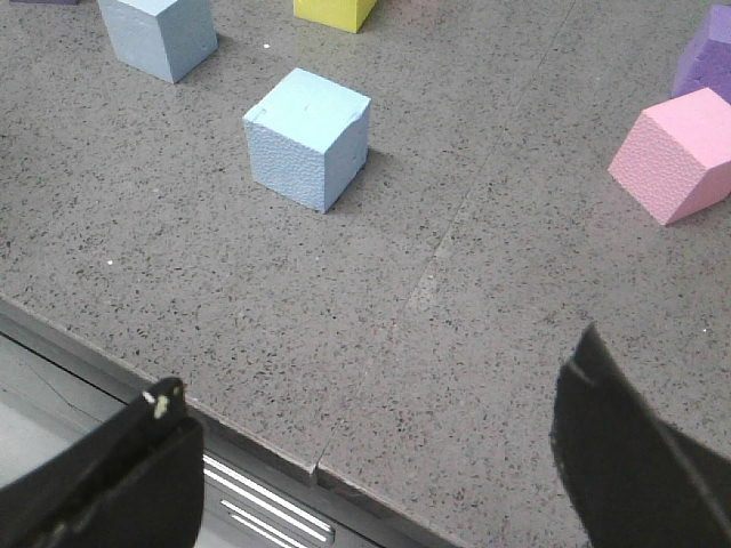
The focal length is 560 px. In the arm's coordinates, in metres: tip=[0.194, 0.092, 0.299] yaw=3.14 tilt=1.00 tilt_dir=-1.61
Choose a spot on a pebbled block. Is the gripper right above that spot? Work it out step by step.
Pebbled block: at (307, 138)
Spot straight below the gripper: below the picture
Error right in the picture ≈ -0.030 m
Error up in the picture ≈ 0.225 m
Picture right, in the arm's axes = (cos(yaw), sin(yaw)) = (cos(3.14), sin(3.14)) = (-1.000, 0.002)
Picture up, in the arm's axes = (-sin(yaw), cos(yaw)) = (-0.002, -1.000)
Move = error right × picture right + error up × picture up = -0.030 × (-1.000, 0.002) + 0.225 × (-0.002, -1.000) = (0.030, -0.225) m
Target = tip + move = (0.194, 0.092) + (0.030, -0.225) = (0.224, -0.133) m
Length of the move = √(0.030² + (-0.225)²) = 0.227 m
Lined up (within 0.02 m)? 0.227 ≥ 0.02, so no
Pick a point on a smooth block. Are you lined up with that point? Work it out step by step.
Smooth block: at (160, 34)
Spot straight below the gripper: below the picture
Error right in the picture ≈ -0.145 m
Error up in the picture ≈ 0.345 m
Picture right, in the arm's axes = (cos(yaw), sin(yaw)) = (cos(3.14), sin(3.14)) = (-1.000, 0.002)
Picture up, in the arm's axes = (-sin(yaw), cos(yaw)) = (-0.002, -1.000)
Move = error right × picture right + error up × picture up = -0.145 × (-1.000, 0.002) + 0.345 × (-0.002, -1.000) = (0.144, -0.345) m
Target = tip + move = (0.194, 0.092) + (0.144, -0.345) = (0.338, -0.253) m
Length of the move = √(0.144² + (-0.345)²) = 0.374 m
Lined up (within 0.02 m)? 0.374 ≥ 0.02, so no
